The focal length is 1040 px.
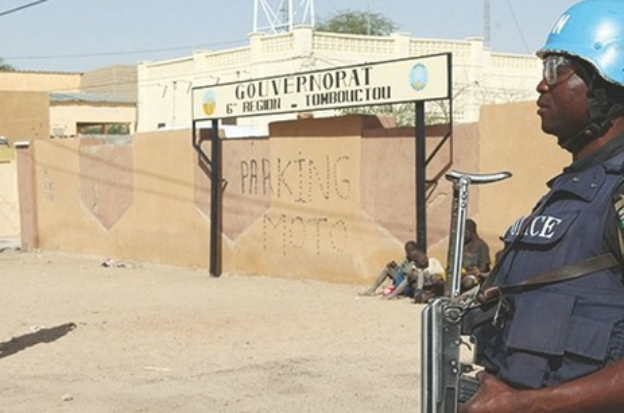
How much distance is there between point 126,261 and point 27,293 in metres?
4.55

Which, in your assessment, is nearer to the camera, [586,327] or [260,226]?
[586,327]

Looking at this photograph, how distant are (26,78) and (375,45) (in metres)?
19.3

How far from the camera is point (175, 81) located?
3397 centimetres

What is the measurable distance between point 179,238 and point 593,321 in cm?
1471

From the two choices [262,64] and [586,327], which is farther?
[262,64]

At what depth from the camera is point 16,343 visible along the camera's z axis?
9.56 metres

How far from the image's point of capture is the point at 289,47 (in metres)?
28.9

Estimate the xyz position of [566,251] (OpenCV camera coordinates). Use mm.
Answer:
(511, 91, 2104)

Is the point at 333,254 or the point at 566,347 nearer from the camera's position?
the point at 566,347

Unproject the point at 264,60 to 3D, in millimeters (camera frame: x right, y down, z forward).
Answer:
(-1338, -4140, 29574)

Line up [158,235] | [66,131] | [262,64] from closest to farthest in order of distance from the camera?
1. [158,235]
2. [262,64]
3. [66,131]

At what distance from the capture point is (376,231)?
1279 cm

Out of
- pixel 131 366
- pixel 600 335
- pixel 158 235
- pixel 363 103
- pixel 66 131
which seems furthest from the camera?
pixel 66 131

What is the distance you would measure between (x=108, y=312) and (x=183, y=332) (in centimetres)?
197

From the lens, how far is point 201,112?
15217 mm

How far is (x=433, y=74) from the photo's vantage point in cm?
1179

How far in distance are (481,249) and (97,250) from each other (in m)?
9.86

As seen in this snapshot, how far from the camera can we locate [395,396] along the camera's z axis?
681 cm

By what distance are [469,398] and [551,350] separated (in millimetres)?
223

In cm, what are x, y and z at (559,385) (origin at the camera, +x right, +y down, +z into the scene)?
(49, 35, 206)

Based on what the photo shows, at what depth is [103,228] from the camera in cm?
1867

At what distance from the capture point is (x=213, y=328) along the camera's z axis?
9.96 meters
